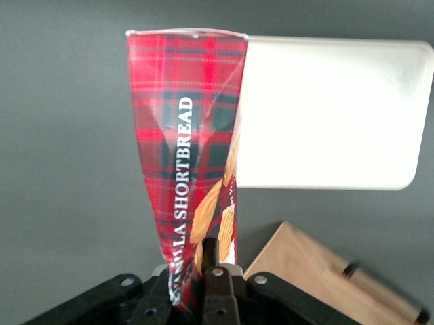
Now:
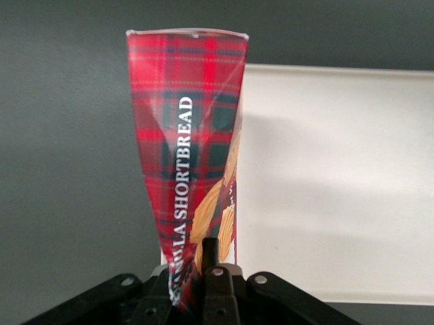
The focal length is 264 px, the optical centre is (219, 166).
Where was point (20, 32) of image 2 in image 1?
[130, 17]
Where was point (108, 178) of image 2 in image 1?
hidden
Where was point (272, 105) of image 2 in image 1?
[289, 63]
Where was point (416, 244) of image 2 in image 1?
[376, 150]
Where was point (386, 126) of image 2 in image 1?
[359, 75]
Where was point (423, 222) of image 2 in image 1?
[380, 136]
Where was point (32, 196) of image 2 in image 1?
hidden
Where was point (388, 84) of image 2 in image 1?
[360, 48]
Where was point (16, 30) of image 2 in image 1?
[128, 16]
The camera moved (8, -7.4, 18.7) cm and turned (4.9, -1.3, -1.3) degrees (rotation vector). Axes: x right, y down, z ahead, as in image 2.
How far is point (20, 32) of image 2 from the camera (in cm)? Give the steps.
Match in image 1: (130, 17)
Lens distortion: small
With the camera's turn undone = (130, 17) rotated by (-4.9, 1.3, 1.3) degrees = (143, 45)
Shift in x = 143 − 20 = 123 px
Pixels from centre = 143 − 219 = -76 px
Depth = (focal length × move right − pixels from centre × move ahead) / shift = (264 × 8 − (-76) × 18.7) / 123 = (2112 − (-1421.2)) / 123 = 3533.2 / 123 = 28.7 cm
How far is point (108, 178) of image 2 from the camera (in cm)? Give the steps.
Match in image 1: hidden, so can't triangulate
Depth by eye ≈ 30.4 cm
